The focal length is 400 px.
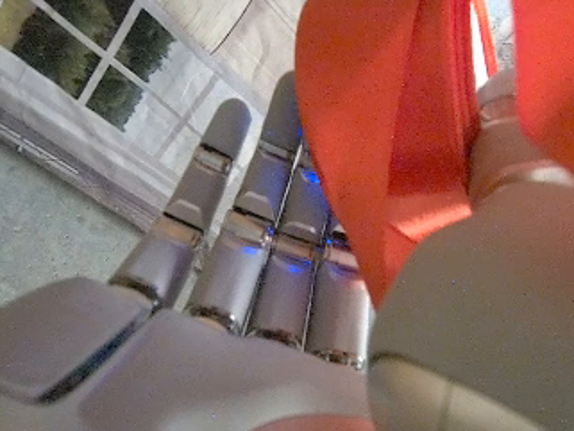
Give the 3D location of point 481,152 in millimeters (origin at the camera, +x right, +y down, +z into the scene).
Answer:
(43, -13, 87)

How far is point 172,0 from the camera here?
1.774ft

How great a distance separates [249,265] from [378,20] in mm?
66

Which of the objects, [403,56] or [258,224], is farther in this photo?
[258,224]

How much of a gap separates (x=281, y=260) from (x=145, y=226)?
0.665 m

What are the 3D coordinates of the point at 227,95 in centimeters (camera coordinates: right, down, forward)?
(-8.5, -16.1, 60.4)

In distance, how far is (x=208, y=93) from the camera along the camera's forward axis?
60.5 centimetres

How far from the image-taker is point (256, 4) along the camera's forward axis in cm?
54.2

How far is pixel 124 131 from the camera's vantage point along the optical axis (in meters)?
0.643

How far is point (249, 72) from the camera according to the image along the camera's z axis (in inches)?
23.16

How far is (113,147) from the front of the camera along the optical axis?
2.147 feet

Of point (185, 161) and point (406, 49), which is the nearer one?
point (406, 49)

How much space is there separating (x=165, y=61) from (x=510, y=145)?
57.7 cm

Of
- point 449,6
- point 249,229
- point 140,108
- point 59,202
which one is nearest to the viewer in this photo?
point 449,6

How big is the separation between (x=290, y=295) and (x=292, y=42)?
20.19 inches

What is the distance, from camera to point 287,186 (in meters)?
0.128

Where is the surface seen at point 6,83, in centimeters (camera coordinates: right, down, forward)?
(-39.2, -16.9, 59.6)

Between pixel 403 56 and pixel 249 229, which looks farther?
pixel 249 229

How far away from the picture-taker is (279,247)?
120mm

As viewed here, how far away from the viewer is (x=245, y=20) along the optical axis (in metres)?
0.553

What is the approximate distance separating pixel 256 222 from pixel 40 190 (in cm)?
70.0

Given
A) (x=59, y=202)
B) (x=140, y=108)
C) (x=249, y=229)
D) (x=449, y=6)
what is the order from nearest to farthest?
1. (x=449, y=6)
2. (x=249, y=229)
3. (x=140, y=108)
4. (x=59, y=202)
